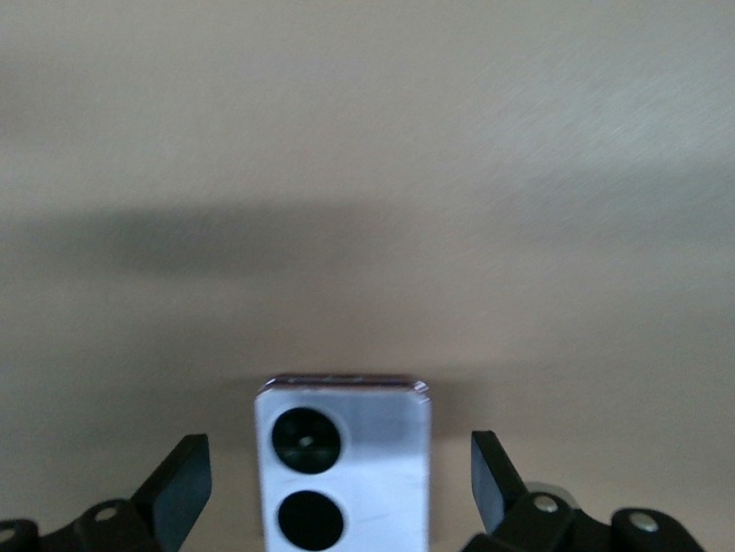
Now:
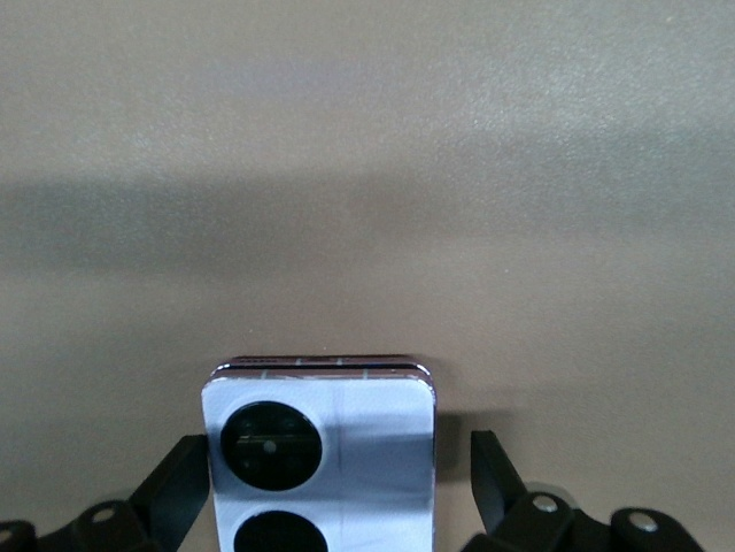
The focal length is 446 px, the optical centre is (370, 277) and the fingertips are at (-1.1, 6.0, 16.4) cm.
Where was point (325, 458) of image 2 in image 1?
[345, 451]
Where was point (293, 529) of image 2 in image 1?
[320, 505]
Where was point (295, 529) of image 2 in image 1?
[322, 505]
